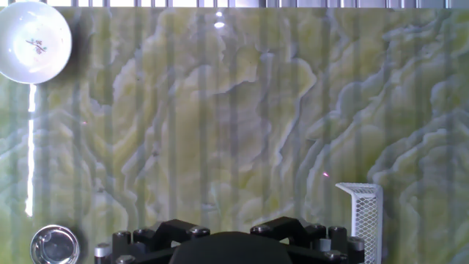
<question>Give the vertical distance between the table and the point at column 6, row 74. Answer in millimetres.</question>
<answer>21</answer>
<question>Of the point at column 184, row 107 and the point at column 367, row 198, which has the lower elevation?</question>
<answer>point at column 184, row 107</answer>
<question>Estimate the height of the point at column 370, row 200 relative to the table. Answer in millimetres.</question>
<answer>64</answer>
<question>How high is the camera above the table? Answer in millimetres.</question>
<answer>428</answer>
